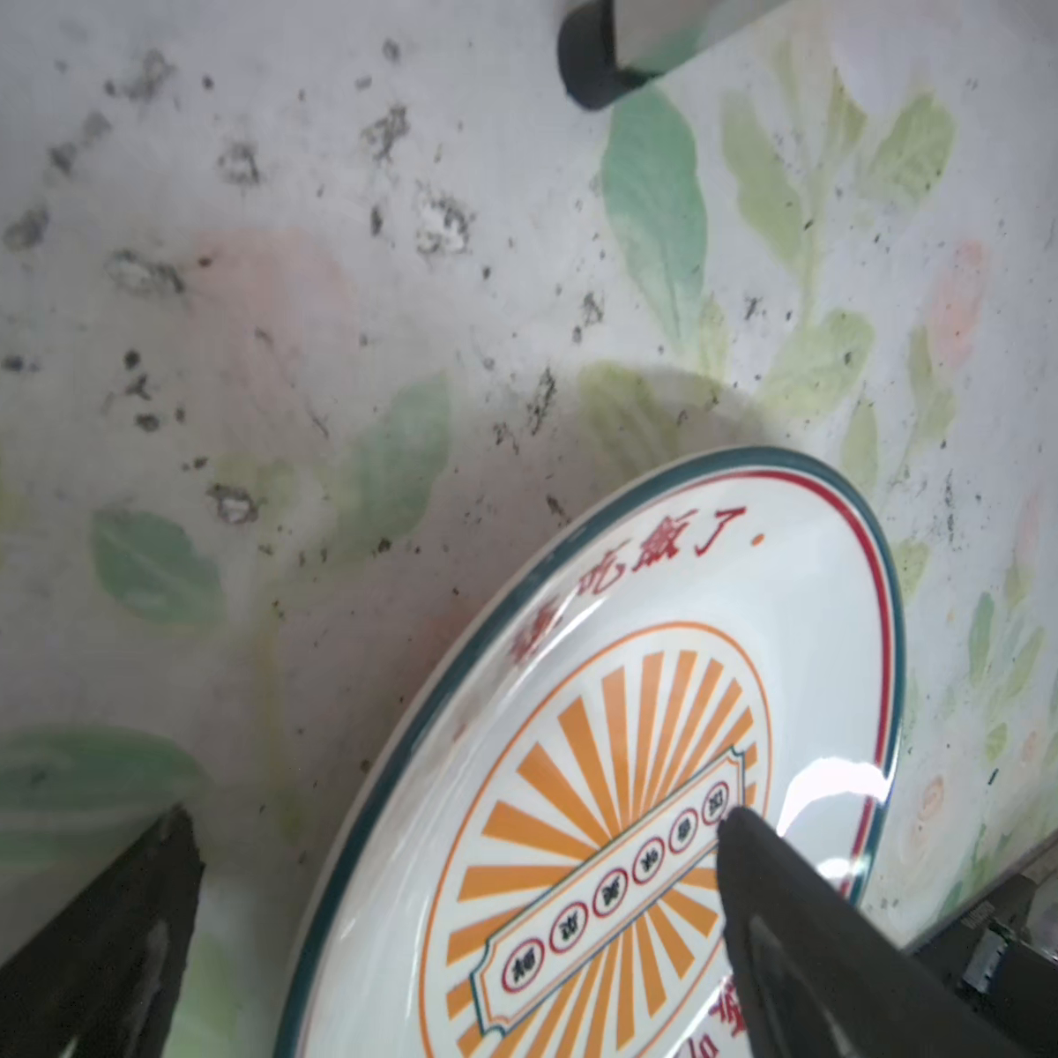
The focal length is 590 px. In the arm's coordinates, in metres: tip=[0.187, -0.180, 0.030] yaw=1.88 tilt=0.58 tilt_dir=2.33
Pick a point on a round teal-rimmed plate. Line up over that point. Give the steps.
Round teal-rimmed plate: at (673, 681)
Spot straight below the gripper: (433, 805)
Gap right in the picture ≈ 0.074 m
Gap up in the picture ≈ -0.003 m
Picture right, in the arm's axes = (cos(yaw), sin(yaw)) = (cos(1.88), sin(1.88)) = (-0.304, 0.953)
Picture up, in the arm's axes = (-sin(yaw), cos(yaw)) = (-0.953, -0.304)
Move = gap right · picture right + gap up · picture up = 0.074 · (-0.304, 0.953) + (-0.003) · (-0.953, -0.304) = (-0.020, 0.071) m
New position = tip + move = (0.187, -0.180) + (-0.020, 0.071) = (0.167, -0.109) m
Distance to move = √((-0.020)² + 0.071²) = 0.074 m
Lined up already (within 0.02 m)? 0.074 ≥ 0.02, so no
